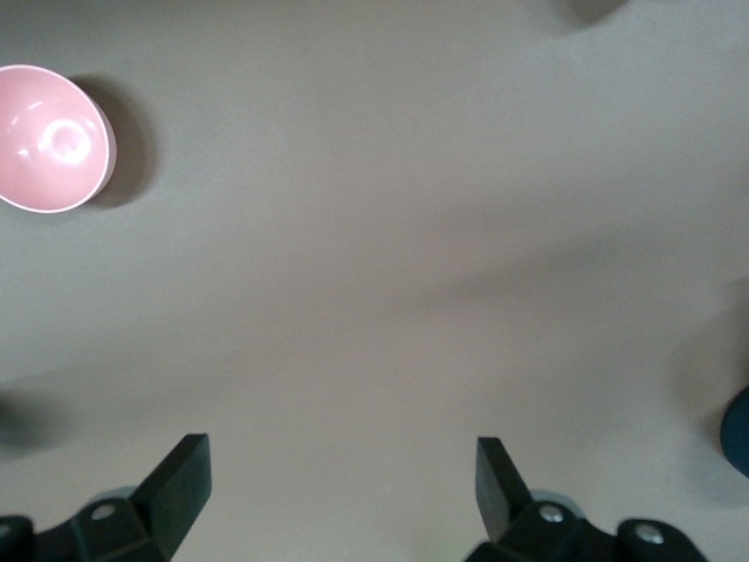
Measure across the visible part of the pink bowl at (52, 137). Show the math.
Actual size ≈ 13.4 cm
Opposite edges: (57, 74), (57, 211)
Size in pixels = 211 - 74 = 137 px
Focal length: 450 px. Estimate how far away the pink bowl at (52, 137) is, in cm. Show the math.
Distance = focal length × actual size / size in pixels = 450 × 13.4 / 137 = 44.0 cm
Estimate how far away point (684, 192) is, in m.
0.534
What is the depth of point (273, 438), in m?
0.583
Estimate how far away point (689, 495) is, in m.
0.645
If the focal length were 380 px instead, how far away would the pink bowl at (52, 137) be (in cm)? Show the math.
Distance = focal length × actual size / size in pixels = 380 × 13.4 / 137 = 37.2 cm
